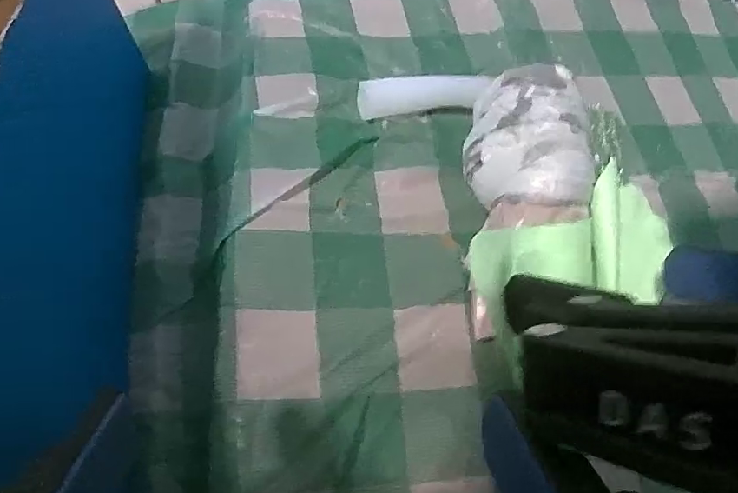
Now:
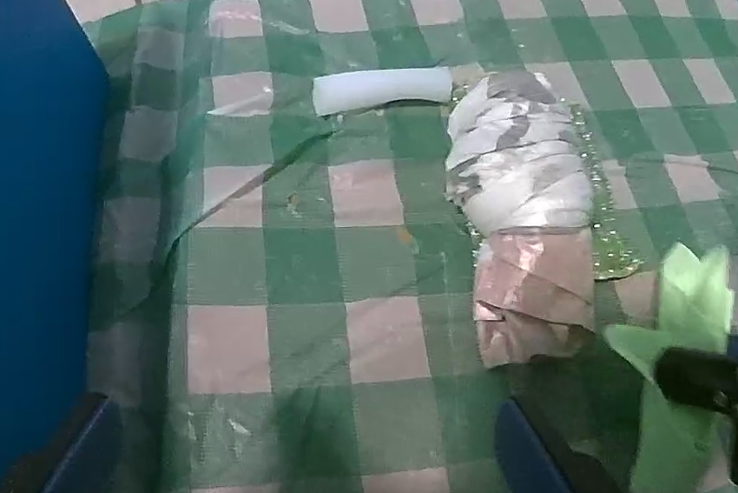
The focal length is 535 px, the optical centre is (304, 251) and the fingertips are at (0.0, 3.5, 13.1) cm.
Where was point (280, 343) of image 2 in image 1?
[329, 349]
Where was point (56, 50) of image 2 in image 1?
[98, 42]
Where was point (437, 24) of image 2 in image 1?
[477, 33]
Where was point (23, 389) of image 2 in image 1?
[69, 393]
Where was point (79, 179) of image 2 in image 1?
[121, 175]
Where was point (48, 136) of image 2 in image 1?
[93, 130]
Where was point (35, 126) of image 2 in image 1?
[81, 119]
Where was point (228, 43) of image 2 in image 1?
[269, 42]
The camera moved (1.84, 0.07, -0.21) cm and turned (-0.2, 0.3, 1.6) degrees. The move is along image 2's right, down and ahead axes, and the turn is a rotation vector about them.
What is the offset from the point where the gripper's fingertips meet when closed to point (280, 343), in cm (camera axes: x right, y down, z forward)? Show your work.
Same point in image 1: (329, 349)
Lens distortion: small
Corrected for the turn = (329, 349) rotated by (0.2, -0.3, -1.6) degrees = (329, 346)
Disparity in x = 329 - 280 = 49 px
Pixels from centre = 329 - 304 = 25 px
Depth = (focal length × move right - pixels from centre × move ahead) / disparity = (535 × 1.84 - 25 × (-0.21)) / 49 = (984.4 - (-5.25)) / 49 = 989.65 / 49 = 20.2 cm
Right of the camera = (x - centre x) × depth / focal length = (280 - 304) × 20.2 / 535 = -0.9 cm
Down from the camera = (y - centre y) × depth / focal length = (343 - 251) × 20.2 / 535 = 3.5 cm
Offset = (right, down, depth) - fingertips = (-0.9, 3.5, 20.2) - (0.0, 3.5, 13.1) = (-0.9, 0.0, 7.1) cm
Would closing now pinch that exact spot? no
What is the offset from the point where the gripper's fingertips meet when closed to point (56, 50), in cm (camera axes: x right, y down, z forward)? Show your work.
Same point in image 1: (98, 42)
Lens distortion: too large to triangulate
Depth by eye ≈ 21.6 cm
Right of the camera ≈ -11.5 cm
Down from the camera ≈ -9.3 cm
Offset = (right, down, depth) - fingertips = (-11.5, -9.3, 21.6) - (0.0, 3.5, 13.1) = (-11.5, -12.8, 8.5) cm
Would closing now pinch that exact spot? no
